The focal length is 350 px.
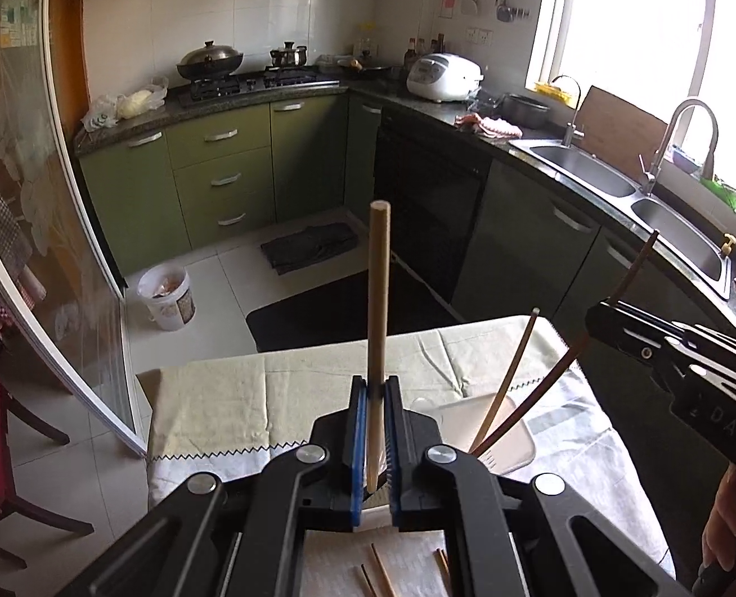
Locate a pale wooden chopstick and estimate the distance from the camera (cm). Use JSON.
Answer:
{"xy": [377, 294], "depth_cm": 10.2}

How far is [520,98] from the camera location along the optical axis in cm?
116.5

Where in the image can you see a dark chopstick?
(573,356)

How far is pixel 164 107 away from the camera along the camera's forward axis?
3.866 ft

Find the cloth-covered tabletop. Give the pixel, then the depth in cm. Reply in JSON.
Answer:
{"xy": [264, 396], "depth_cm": 39.7}

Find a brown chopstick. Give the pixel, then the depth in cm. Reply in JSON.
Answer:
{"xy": [511, 373], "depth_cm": 22.4}

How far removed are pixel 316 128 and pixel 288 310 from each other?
2.838 ft

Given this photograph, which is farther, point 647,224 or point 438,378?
point 647,224

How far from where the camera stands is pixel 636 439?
0.749 metres

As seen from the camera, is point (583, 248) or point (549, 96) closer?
point (583, 248)

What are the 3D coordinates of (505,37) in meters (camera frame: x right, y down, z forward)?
(0.624, -1.208, 1.165)

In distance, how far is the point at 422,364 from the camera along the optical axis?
44.7 centimetres

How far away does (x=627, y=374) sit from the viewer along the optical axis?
75.7cm

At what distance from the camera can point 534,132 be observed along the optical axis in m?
1.113

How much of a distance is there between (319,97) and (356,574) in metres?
1.651

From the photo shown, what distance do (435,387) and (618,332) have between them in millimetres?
312

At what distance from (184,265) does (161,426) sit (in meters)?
1.467

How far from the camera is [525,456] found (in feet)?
0.700

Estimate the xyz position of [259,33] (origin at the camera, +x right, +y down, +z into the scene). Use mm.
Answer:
(-601, -1460, 1423)

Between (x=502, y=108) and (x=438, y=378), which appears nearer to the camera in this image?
(x=438, y=378)

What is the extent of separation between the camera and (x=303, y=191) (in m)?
1.714

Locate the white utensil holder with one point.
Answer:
(511, 435)
